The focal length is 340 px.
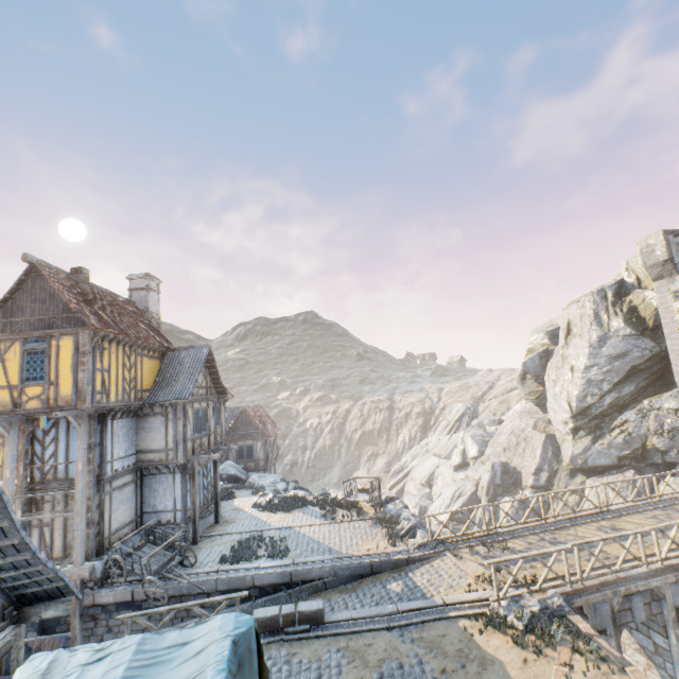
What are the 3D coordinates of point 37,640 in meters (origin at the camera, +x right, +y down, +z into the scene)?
(-11.02, 10.98, 12.39)

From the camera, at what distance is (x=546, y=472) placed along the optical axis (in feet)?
98.6

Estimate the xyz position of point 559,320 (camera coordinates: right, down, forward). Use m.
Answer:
(22.33, -1.88, 34.44)

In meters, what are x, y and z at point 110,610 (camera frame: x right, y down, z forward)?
(-8.77, 10.39, 13.02)

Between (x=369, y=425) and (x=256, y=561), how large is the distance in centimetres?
5204

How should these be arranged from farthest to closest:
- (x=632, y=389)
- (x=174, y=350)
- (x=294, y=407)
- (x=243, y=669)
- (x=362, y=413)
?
(x=294, y=407), (x=362, y=413), (x=632, y=389), (x=174, y=350), (x=243, y=669)

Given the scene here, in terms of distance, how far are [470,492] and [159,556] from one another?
29.8 meters

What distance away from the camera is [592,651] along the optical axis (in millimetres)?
8148

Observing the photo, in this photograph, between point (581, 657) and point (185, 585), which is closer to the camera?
point (581, 657)

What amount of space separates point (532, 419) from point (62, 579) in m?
39.1

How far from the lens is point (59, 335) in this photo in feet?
43.2

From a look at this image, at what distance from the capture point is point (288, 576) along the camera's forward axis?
13156 millimetres

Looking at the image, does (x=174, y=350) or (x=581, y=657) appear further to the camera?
(x=174, y=350)

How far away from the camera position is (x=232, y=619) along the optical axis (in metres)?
5.66

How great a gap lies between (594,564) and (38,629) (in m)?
20.3

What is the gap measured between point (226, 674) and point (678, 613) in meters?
15.0

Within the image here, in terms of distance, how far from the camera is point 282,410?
7525cm

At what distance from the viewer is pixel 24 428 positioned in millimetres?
14062

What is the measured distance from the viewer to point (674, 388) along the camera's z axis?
22500 mm

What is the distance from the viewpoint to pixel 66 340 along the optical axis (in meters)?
13.2

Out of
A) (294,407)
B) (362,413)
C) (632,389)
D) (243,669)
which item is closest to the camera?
(243,669)

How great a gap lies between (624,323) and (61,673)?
3241cm

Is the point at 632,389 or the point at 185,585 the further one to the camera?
the point at 632,389
